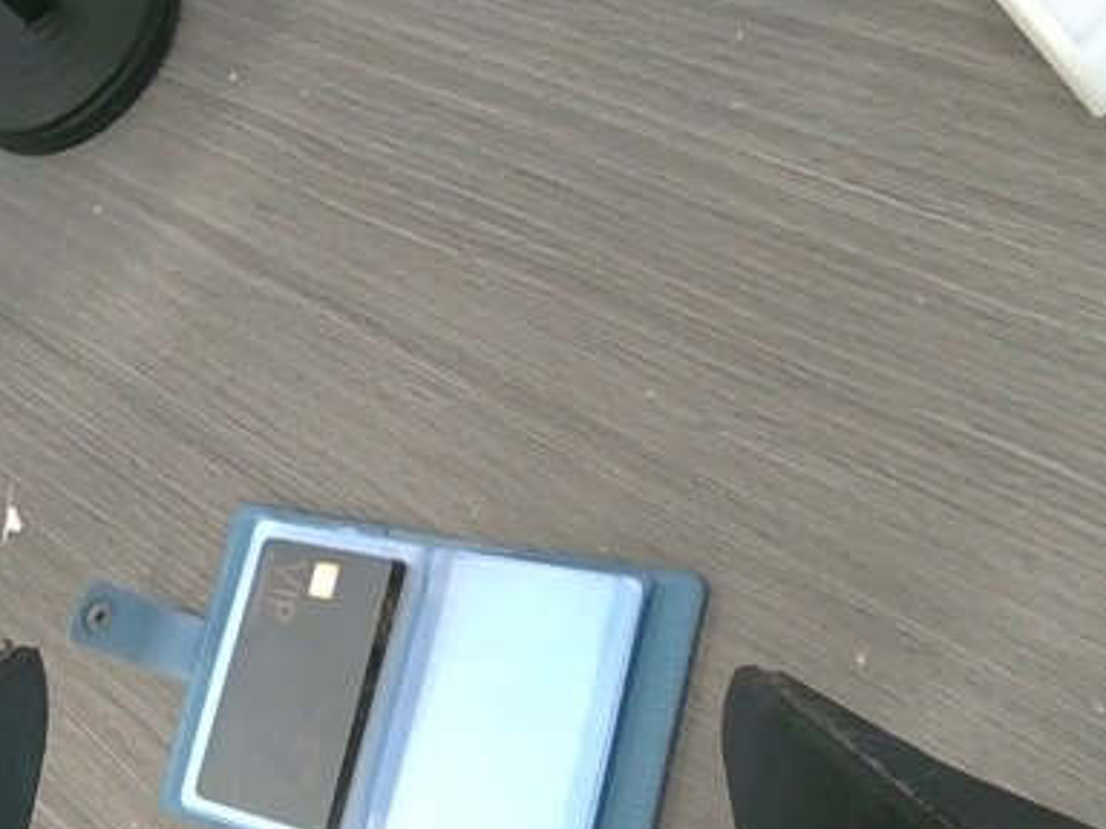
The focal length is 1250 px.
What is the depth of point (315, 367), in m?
0.42
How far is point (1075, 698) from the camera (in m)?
0.30
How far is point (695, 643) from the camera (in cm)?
34.6
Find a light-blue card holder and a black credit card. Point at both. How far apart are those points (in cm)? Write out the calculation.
Light-blue card holder: at (537, 660), depth ≈ 35.0 cm
Black credit card: at (300, 677), depth ≈ 38.4 cm
Gap in the image plane ≈ 6.9 cm
Depth gap = 38.4 − 35.0 = 3.4 cm
Straight-line distance = √(gap in the image plane² + depth gap²) = √(6.9² + 3.4²) = 7.7 cm
